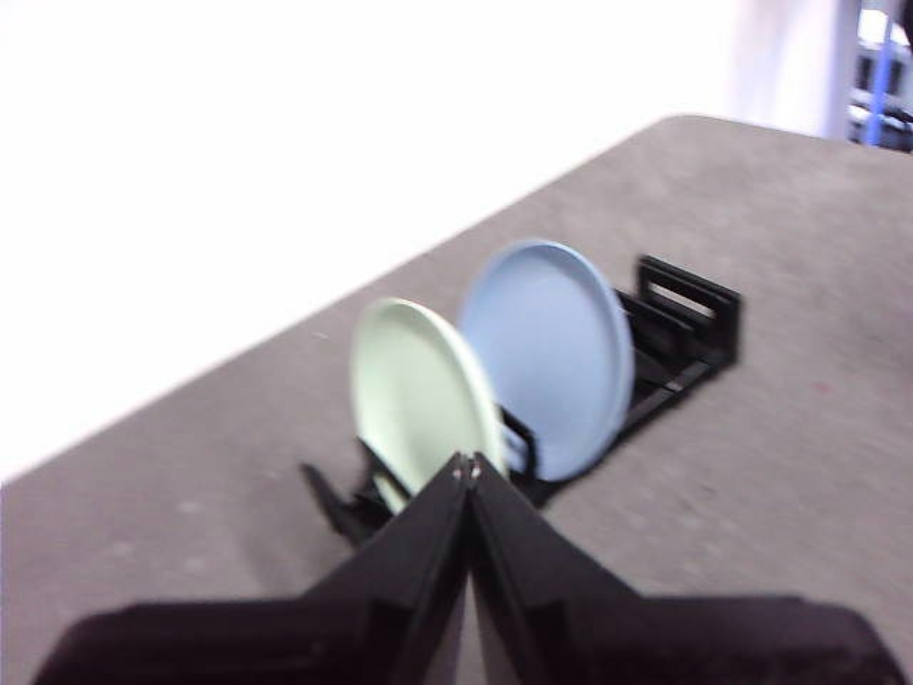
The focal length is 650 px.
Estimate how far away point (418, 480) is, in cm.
54.5
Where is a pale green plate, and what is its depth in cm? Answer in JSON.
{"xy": [422, 400], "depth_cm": 52.6}
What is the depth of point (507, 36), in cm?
86.7
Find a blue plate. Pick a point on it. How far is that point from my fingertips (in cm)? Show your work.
Where the fingertips would meet: pixel (466, 474), depth ≈ 13.3 cm
Blue plate: pixel (544, 321), depth ≈ 56.2 cm
Ahead = object depth - fingertip depth = 56.2 - 13.3 = 42.9 cm
Right of the fingertips ≈ 6.7 cm
Down from the fingertips ≈ -4.6 cm
Total distance = √(ahead² + right² + down²) = √(42.9² + 6.7² + (-4.6)²) = 43.7 cm
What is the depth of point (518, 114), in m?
0.93
